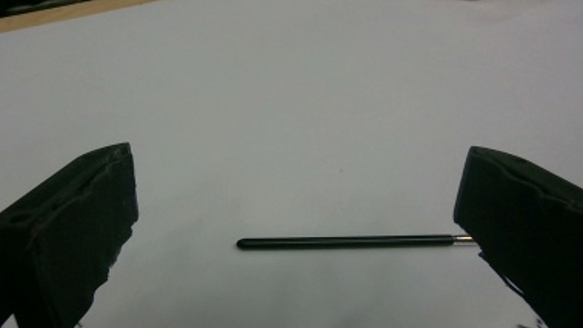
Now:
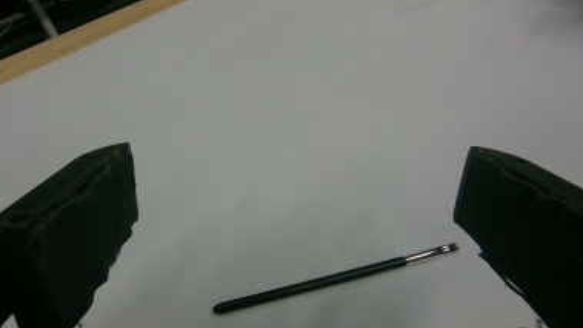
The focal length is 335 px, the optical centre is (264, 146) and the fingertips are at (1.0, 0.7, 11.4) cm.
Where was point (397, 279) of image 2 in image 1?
[438, 256]
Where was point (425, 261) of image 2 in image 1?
[469, 245]
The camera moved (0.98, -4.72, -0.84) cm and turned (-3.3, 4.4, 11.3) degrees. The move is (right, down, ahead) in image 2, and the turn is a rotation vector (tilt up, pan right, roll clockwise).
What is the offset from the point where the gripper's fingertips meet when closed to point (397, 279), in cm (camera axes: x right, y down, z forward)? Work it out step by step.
Match in image 1: (438, 256)
Lens distortion: small
Without the rotation = (438, 256) rotated by (3.3, -4.4, -11.3) degrees = (420, 200)
Parallax in y = 200 - 279 = -79 px
Pixels from centre = 200 - 146 = 54 px
Depth = (focal length * move down - pixels from centre * move ahead) / parallax = (335 * (-4.72) - 54 * (-0.84)) / (-79) = (-1581.2 - (-45.36)) / (-79) = -1535.84 / (-79) = 19.4 cm
Right of the camera = (x - centre x) * depth / focal length = (397 - 264) * 19.4 / 335 = 7.7 cm
Down from the camera = (y - centre y) * depth / focal length = (279 - 146) * 19.4 / 335 = 7.7 cm
From the fingertips = (right, down, depth) - fingertips = (7.7, 7.7, 19.4) - (1.0, 0.7, 11.4) = (6.7, 7.0, 8.0) cm
Is that point where the fingertips would close? no
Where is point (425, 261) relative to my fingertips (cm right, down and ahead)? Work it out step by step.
Match in image 1: (469, 245)
Lens distortion: small
Without the rotation = (469, 245) rotated by (3.3, -4.4, -11.3) degrees = (446, 184)
Parallax in y = 184 - 261 = -77 px
Pixels from centre = 184 - 146 = 38 px
Depth = (focal length * move down - pixels from centre * move ahead) / parallax = (335 * (-4.72) - 38 * (-0.84)) / (-77) = (-1581.2 - (-31.92)) / (-77) = -1549.28 / (-77) = 20.1 cm
Right of the camera = (x - centre x) * depth / focal length = (425 - 264) * 20.1 / 335 = 9.7 cm
Down from the camera = (y - centre y) * depth / focal length = (261 - 146) * 20.1 / 335 = 6.9 cm
From the fingertips = (right, down, depth) - fingertips = (9.7, 6.9, 20.1) - (1.0, 0.7, 11.4) = (8.7, 6.2, 8.7) cm
Is that point where the fingertips would close? no
